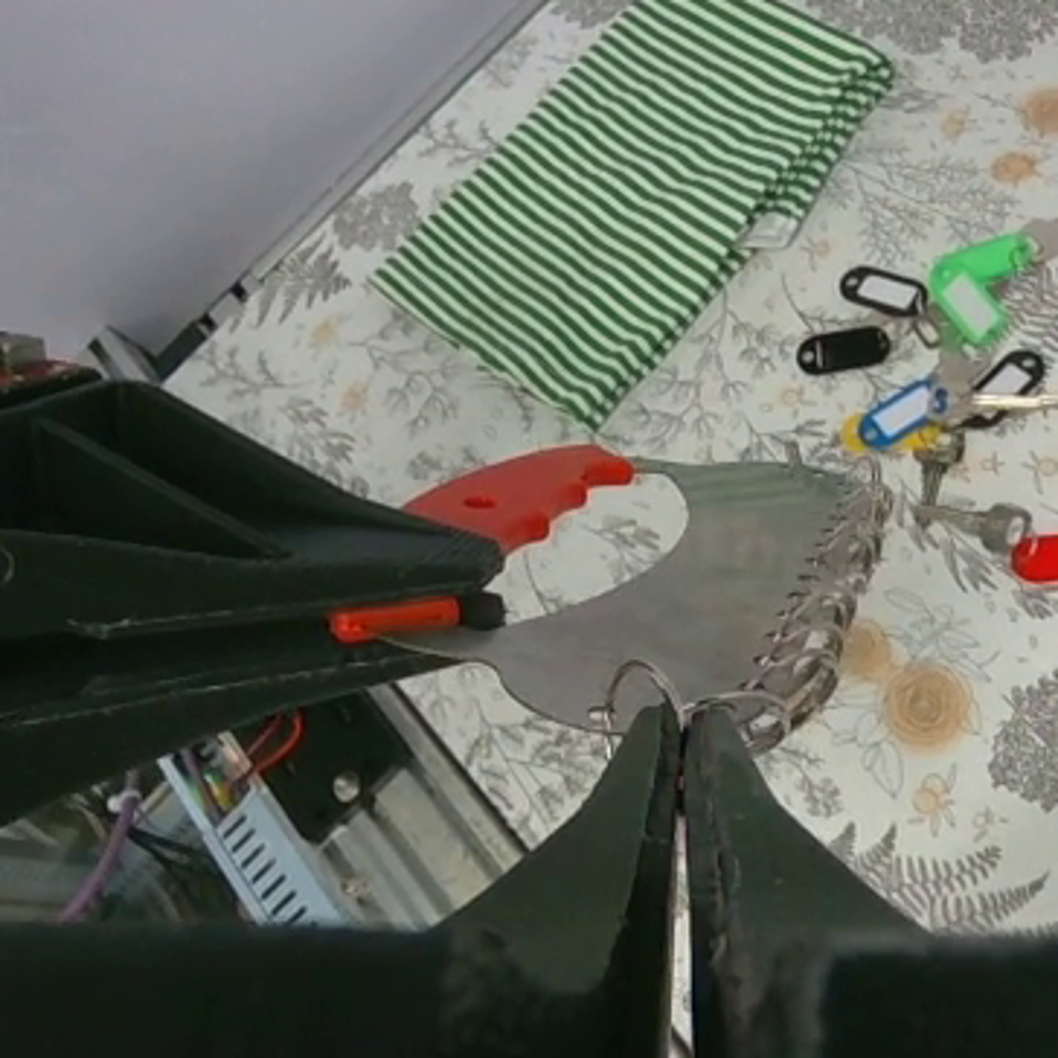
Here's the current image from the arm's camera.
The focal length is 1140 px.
(1) Which border of the image, right or left, is farther from the red-tagged key at (1047, 556)?
Solution: Left
(2) If a spotlight crossed the photo starting at the right edge, would it light the red-tagged key at (1047, 556) after or before lighting the centre?
Solution: Before
